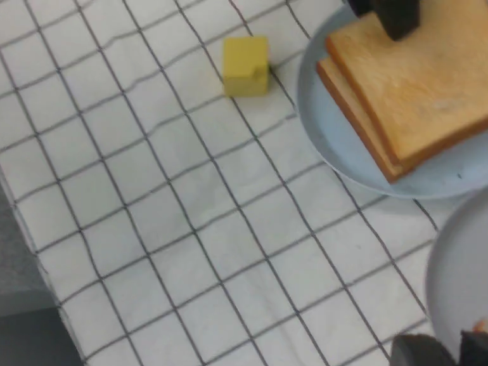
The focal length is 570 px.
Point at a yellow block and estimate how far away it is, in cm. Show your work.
Location: (243, 48)
Edge pixels: (245, 37), (245, 96)
Span in the image = 96 - 37 = 59 px
Actual span ≈ 4.6 cm
Depth = focal length × actual span / span in the image = 570 × 4.6 / 59 = 44.4 cm
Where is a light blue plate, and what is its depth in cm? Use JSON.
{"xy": [483, 157], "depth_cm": 44.4}
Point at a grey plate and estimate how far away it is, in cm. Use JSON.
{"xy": [474, 287], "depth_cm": 41.8}
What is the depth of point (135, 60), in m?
0.507
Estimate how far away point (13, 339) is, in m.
0.713
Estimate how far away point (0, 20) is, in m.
0.537
